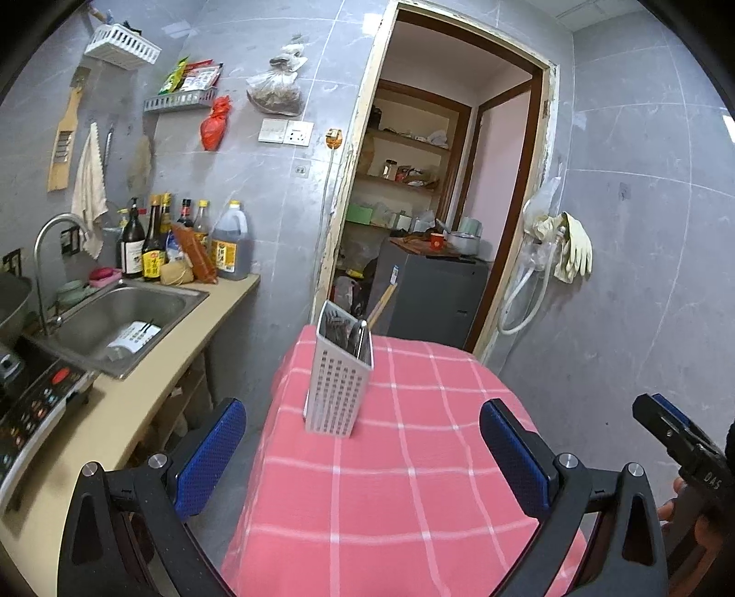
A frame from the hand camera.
Operator: I want the depth gap: how far behind the white perforated utensil holder at [339, 385] is the steel sink at [124, 321] in metres?
Robot: 0.278 meters
Operator: i need the depth for the pink checked cloth at [404, 482]
Answer in metres.
Robot: 0.328 meters
Operator: What's the z-distance of the counter at [138, 399] from the camera in metres?
Robot: 0.320 meters
Operator: So is the metal handle at [359, 337] further from the camera than 0.97 meters, would you say? True or false?
Robot: false
Operator: The spot at pixel [464, 245] vs the spot at pixel [271, 210], which is nearer the lens?
Robot: the spot at pixel [271, 210]
Operator: How far would I have to move to get from the counter at [138, 399] to the pink checked cloth at [404, 482] in a straight line in metres?
Robot: 0.409 meters
